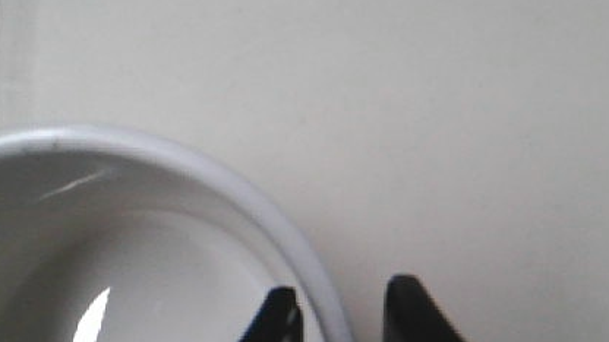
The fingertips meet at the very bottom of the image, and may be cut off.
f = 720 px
**Question:** How would you describe where the plate at 461,27 is, relative to the fingers, on all three gripper axes (centimeters)? Roughly is fine. Digits only. Count right and down and forward as positive.
**Answer:** 3, -3, 12

